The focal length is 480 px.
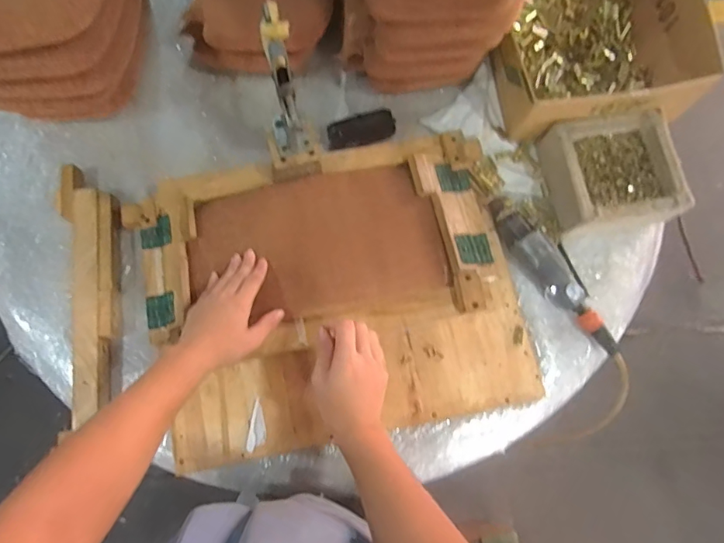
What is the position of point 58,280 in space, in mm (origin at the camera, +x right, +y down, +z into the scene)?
(-476, 14, 710)

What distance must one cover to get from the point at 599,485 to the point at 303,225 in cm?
141.3

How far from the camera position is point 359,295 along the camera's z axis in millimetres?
678

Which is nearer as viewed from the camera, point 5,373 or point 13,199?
point 13,199

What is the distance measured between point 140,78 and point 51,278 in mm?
367

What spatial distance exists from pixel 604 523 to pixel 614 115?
1311mm

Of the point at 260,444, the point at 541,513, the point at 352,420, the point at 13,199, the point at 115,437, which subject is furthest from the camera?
the point at 541,513

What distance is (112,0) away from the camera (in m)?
0.607

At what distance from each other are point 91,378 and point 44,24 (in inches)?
18.74

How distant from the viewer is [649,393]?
155.7cm

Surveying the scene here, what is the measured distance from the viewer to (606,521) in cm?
151.6

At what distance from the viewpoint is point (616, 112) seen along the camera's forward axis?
29.65 inches

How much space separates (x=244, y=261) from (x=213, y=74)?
366 mm

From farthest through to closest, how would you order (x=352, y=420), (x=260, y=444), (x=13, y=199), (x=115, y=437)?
(x=13, y=199) > (x=260, y=444) > (x=352, y=420) > (x=115, y=437)

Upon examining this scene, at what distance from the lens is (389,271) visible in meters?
0.687

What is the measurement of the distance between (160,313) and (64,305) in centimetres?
17.8

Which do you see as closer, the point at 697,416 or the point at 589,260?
the point at 589,260

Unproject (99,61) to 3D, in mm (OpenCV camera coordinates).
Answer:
(-366, -293, 636)

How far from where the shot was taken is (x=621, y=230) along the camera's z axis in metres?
0.790

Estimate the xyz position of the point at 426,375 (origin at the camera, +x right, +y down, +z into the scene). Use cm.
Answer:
(9.2, 15.1, 70.4)

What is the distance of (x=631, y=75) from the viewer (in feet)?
2.772

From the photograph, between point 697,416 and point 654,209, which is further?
point 697,416

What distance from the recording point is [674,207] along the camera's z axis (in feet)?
2.452
